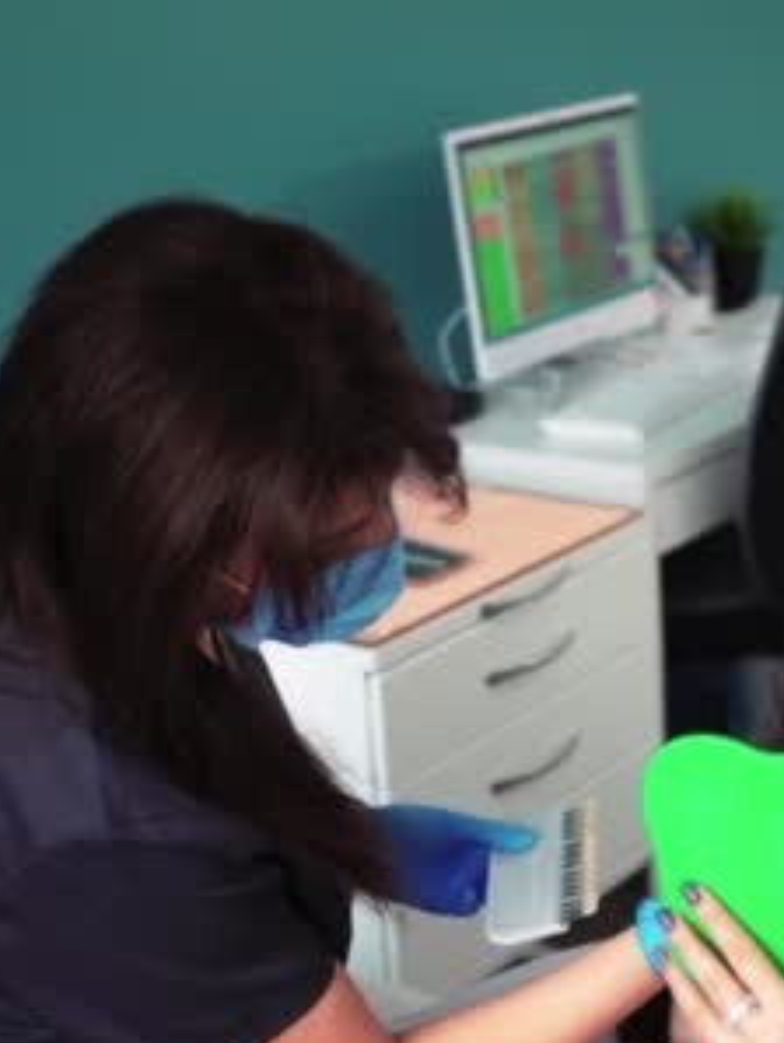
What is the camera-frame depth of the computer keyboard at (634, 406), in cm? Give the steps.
Edges: (539, 426), (754, 376)
Physical span parallel to the image plane ≈ 32.6 cm
Apparent span = √((754 − 539)² + (426 − 376)²) = 221 px
Focal length ≈ 2110 px
Distance = focal length × physical span ÷ apparent span = 2110 × 32.6 ÷ 221 = 311.2 cm
